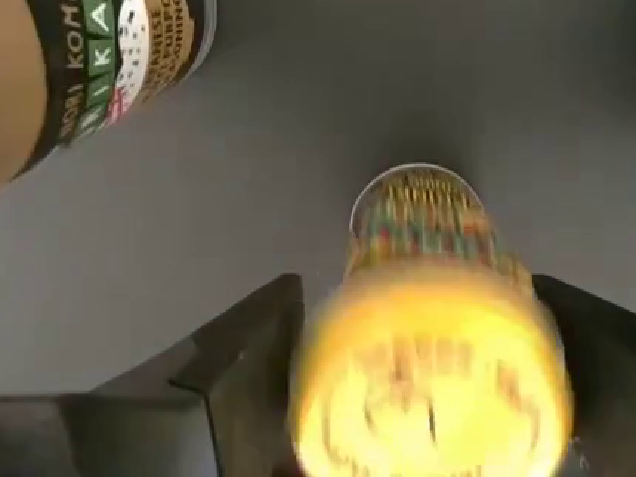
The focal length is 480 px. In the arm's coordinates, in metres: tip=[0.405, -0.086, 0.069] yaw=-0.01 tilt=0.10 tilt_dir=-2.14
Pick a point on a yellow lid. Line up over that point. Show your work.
Yellow lid: pixel (431, 396)
Going straight down, the gripper lands at: (414, 294)
Gap right in the image ≈ 0.001 m
Gap up in the image ≈ 0.008 m, after correcting for the viewing angle (in raw pixels, the point is below the landing spot)
Image right, in the arm's axes = (cos(yaw), sin(yaw)) = (cos(-0.01), sin(-0.01)) = (1.000, -0.010)
Image up, in the arm's axes = (-sin(yaw), cos(yaw)) = (0.010, 1.000)
Move = gap right × image right + gap up × image up = 0.001 × (1.000, -0.010) + 0.008 × (0.010, 1.000) = (0.001, 0.008) m
Goal = tip + move = (0.405, -0.086) + (0.001, 0.008) = (0.406, -0.078) m
Distance to move = √(0.001² + 0.008²) = 0.008 m
Already lined up (within 0.02 m)? 0.008 < 0.02, so yes
